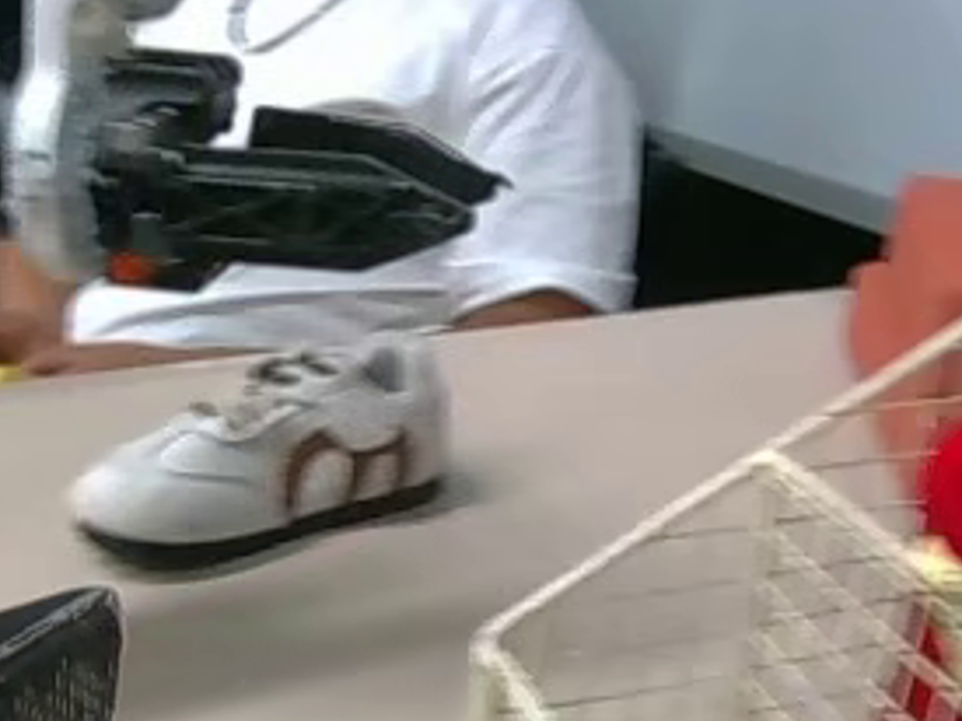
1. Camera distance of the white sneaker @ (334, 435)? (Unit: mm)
524 mm
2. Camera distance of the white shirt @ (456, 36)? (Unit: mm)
985 mm
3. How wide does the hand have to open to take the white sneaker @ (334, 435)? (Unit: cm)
5.9 cm
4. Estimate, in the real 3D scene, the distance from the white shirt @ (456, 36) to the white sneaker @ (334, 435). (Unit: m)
0.552 m
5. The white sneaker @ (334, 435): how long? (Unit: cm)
14.8 cm
